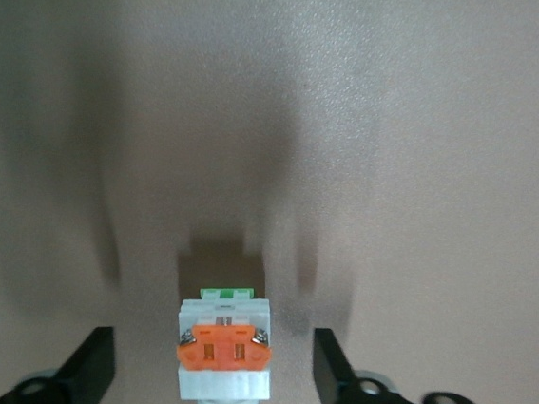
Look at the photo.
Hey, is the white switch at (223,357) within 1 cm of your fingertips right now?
No
